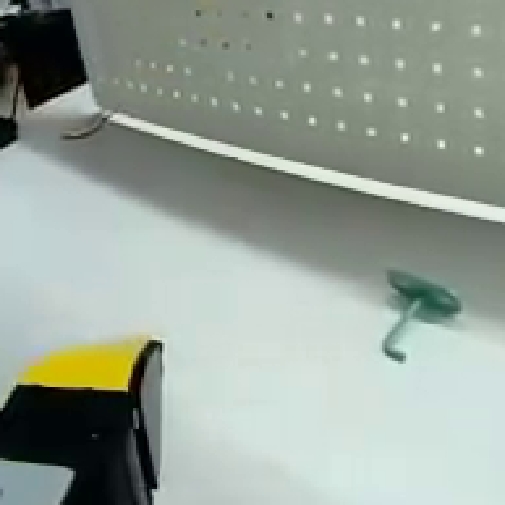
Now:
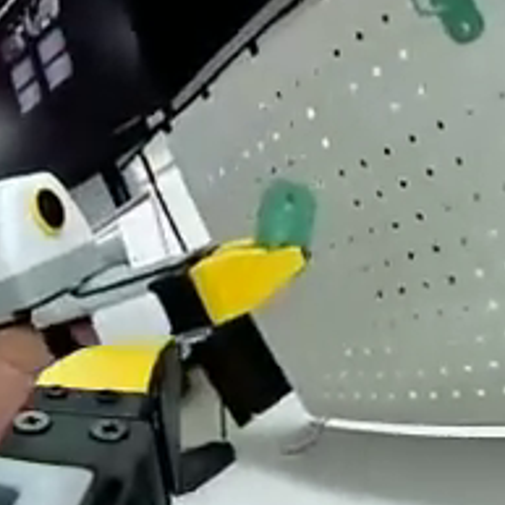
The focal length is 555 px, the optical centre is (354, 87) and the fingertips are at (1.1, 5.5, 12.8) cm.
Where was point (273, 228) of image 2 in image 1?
out of view
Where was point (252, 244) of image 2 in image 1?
out of view
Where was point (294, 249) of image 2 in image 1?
out of view
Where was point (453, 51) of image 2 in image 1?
out of view
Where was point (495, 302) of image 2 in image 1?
[305, 51]
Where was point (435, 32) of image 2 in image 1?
out of view
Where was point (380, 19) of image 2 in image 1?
out of view
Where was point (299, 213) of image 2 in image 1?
out of view
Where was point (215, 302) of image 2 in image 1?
out of view
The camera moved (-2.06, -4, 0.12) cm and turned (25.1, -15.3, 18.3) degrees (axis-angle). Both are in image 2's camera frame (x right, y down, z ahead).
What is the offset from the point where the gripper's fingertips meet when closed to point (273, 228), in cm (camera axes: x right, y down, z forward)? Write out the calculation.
In image 1: out of view, so can't triangulate
Depth by eye: about 23.6 cm
Right of the camera: about -3.6 cm
Down from the camera: about 6.2 cm
Offset = (right, down, depth) - fingertips = (-3.6, 6.2, 23.6) - (1.1, 5.5, 12.8) = (-4.7, 0.7, 10.8) cm
Between the fingers? no
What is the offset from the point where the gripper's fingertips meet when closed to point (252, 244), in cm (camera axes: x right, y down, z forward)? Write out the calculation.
In image 1: out of view, so can't triangulate
Depth by eye: about 24.3 cm
Right of the camera: about -4.7 cm
Down from the camera: about 7.2 cm
Offset = (right, down, depth) - fingertips = (-4.7, 7.2, 24.3) - (1.1, 5.5, 12.8) = (-5.8, 1.7, 11.5) cm
Between the fingers? no
